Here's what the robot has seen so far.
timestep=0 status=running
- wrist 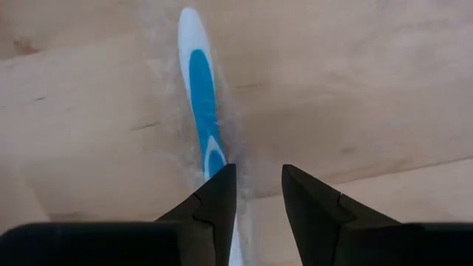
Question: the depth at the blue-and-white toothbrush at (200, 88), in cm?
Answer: 11.3 centimeters or so.

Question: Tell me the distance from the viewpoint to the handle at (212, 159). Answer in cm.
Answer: Looks like 12.6 centimeters.

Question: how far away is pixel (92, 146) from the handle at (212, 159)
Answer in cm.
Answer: 6.3 centimeters

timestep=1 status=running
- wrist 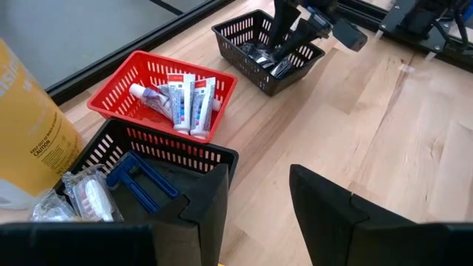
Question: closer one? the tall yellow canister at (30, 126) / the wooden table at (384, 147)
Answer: The tall yellow canister, it seems.

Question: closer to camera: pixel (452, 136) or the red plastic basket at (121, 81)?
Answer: It's the red plastic basket at (121, 81).

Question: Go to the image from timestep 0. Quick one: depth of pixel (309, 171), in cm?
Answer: Depth: 13.0 centimeters.

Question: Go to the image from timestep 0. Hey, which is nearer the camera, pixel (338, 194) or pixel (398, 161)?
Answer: Going with pixel (338, 194).

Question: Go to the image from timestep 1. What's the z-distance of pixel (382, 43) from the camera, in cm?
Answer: Close to 49.9 centimeters.

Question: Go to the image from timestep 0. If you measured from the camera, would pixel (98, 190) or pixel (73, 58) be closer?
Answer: The nearer one is pixel (73, 58).

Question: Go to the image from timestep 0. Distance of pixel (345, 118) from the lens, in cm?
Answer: 11.9 centimeters or so.

